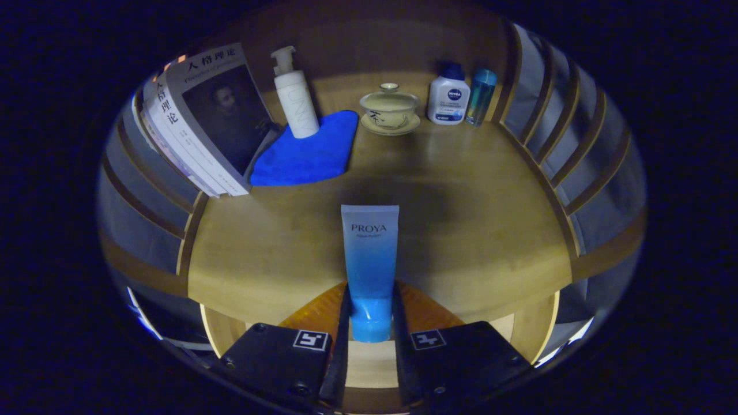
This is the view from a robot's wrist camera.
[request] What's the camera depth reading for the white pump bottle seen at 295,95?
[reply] ~19.3 centimeters
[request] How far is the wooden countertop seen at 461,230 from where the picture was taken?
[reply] ~17.0 centimeters
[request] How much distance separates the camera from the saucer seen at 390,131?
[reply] ~24.5 centimeters
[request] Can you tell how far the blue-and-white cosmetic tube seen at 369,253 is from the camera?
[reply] ~11.6 centimeters
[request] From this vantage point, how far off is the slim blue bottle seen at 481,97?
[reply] ~21.4 centimeters
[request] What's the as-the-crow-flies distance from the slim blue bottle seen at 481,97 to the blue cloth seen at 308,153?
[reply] ~29.9 centimeters
